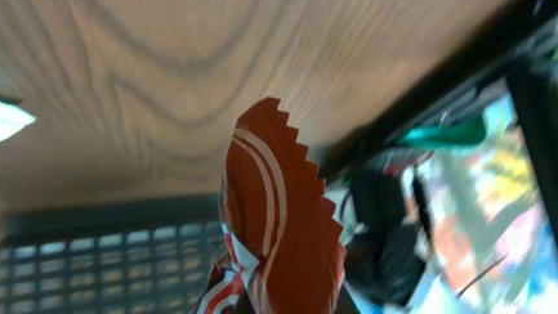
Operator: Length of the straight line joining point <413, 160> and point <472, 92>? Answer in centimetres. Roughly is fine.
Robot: Roughly 18 centimetres
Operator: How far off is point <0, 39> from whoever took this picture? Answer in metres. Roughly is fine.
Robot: Roughly 0.17 metres
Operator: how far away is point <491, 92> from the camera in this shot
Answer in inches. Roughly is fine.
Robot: Roughly 11 inches
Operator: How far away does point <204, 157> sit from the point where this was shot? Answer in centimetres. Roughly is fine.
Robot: Roughly 41 centimetres
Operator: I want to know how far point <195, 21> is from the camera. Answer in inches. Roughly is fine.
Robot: Roughly 7 inches
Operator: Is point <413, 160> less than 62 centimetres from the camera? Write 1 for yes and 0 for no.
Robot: 1
